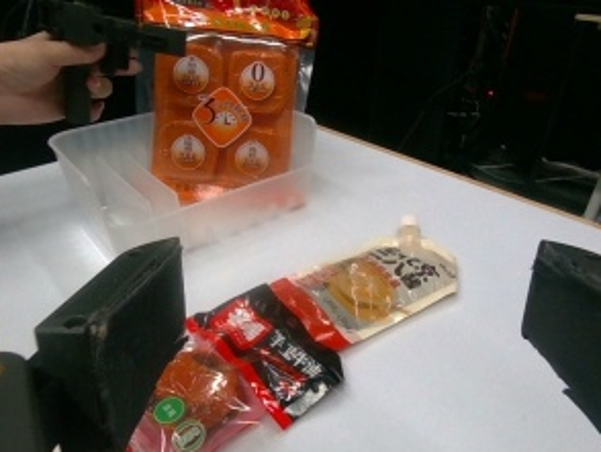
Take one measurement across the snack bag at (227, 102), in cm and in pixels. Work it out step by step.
Real size ~ 15.8 cm
Endpoints: (154, 102), (303, 102)
Size in pixels = 303 - 154 = 149 px
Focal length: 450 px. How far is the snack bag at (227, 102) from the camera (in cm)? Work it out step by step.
Distance from the camera = focal length * real size / size in pixels = 450 * 15.8 / 149 = 47.7 cm
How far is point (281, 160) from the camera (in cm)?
48.8
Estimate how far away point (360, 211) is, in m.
0.491
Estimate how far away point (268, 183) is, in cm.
43.7
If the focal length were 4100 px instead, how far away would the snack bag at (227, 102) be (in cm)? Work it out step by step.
Distance from the camera = focal length * real size / size in pixels = 4100 * 15.8 / 149 = 434.8 cm
